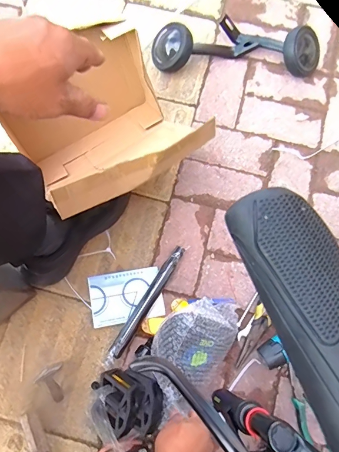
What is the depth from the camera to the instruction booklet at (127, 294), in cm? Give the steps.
Edge pixels: (90, 307), (162, 295)
Real size across the view ≈ 14.8 cm
Size in pixels = √((162 - 90)² + (307 - 295)²) = 73 px
Focal length ≈ 350 px
Distance = focal length · real size / size in pixels = 350 · 14.8 / 73 = 71.0 cm
